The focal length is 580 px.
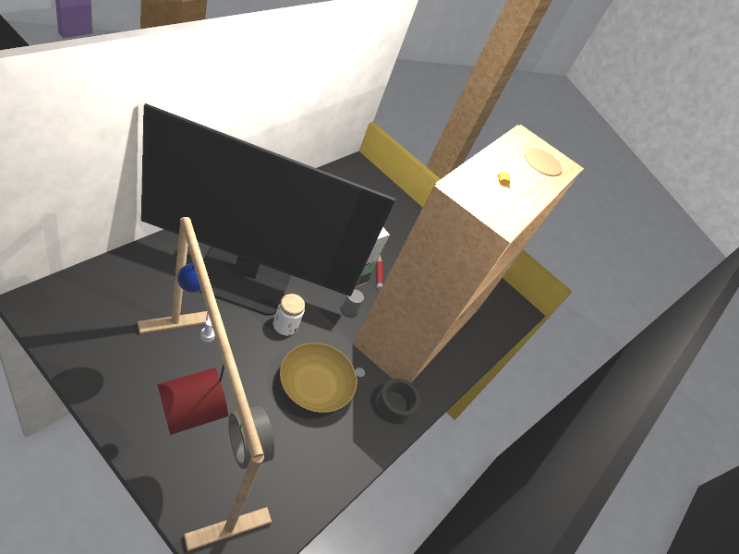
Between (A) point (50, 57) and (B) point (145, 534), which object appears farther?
(B) point (145, 534)

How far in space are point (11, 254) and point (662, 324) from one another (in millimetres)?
1441

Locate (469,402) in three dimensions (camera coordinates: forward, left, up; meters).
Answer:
(2.141, -0.372, -0.465)

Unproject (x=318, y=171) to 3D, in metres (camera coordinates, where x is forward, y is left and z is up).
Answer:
(1.192, 0.106, 0.219)

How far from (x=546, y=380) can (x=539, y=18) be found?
148.1 centimetres

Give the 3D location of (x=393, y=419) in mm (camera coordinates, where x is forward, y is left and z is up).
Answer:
(1337, -57, -331)

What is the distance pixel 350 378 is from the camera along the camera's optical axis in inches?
53.61

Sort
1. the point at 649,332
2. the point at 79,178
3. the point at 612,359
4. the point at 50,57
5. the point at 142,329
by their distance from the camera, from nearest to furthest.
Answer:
1. the point at 50,57
2. the point at 79,178
3. the point at 142,329
4. the point at 649,332
5. the point at 612,359

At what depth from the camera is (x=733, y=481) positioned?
7.122 ft

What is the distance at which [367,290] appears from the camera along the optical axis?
5.222 ft

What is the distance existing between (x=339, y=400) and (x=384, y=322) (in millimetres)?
207

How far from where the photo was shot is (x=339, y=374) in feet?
4.519

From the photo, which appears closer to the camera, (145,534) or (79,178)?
(79,178)

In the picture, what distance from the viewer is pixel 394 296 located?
4.202ft

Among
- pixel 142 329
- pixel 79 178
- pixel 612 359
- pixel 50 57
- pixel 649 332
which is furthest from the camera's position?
pixel 612 359

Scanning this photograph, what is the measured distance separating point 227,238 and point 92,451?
0.897 meters

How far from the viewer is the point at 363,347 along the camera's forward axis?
1440 mm

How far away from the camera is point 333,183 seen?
3.951 feet

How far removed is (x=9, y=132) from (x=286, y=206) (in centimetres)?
52.8

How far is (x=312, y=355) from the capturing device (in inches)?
54.42

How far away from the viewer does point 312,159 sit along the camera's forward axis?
180.6 centimetres

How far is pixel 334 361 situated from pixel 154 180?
0.586m
